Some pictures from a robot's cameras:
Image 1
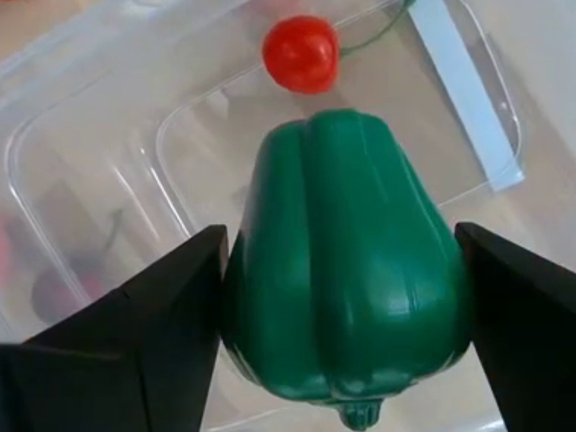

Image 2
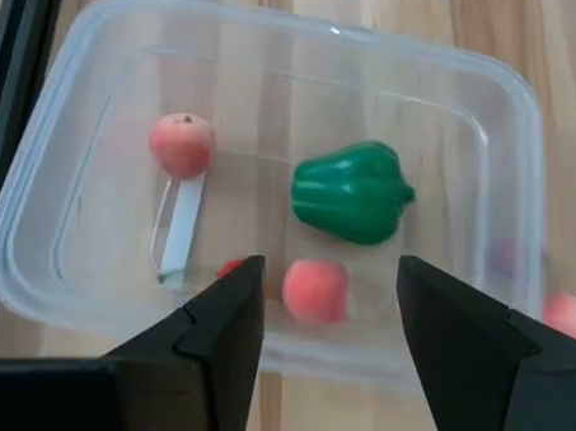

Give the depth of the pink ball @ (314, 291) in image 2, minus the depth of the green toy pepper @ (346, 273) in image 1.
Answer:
0.102 m
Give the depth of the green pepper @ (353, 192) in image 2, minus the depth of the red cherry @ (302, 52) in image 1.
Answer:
0.027 m
